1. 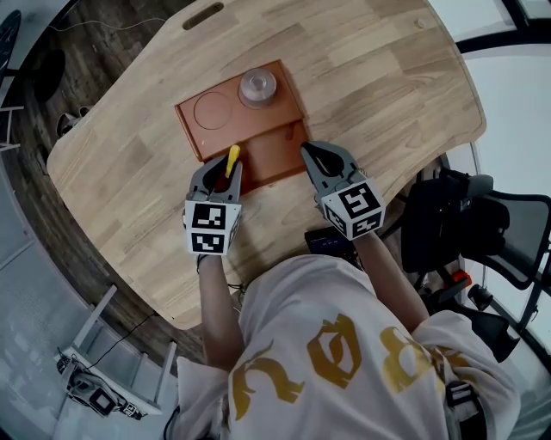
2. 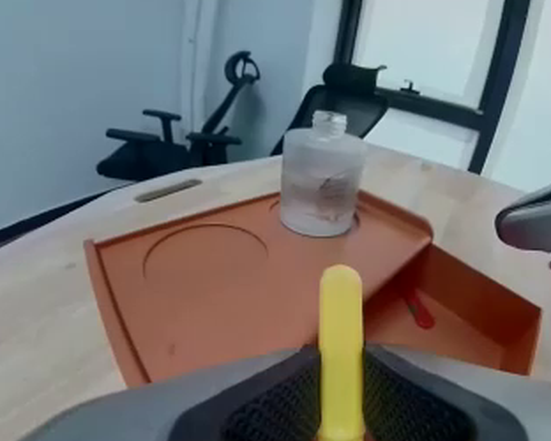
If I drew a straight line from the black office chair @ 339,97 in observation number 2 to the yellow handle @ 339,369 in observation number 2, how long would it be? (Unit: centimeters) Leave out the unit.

120.7

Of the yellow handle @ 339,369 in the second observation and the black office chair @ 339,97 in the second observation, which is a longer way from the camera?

black office chair

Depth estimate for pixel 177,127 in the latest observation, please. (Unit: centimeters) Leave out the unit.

173.9

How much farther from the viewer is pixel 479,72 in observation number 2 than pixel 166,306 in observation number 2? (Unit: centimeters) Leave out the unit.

80.3

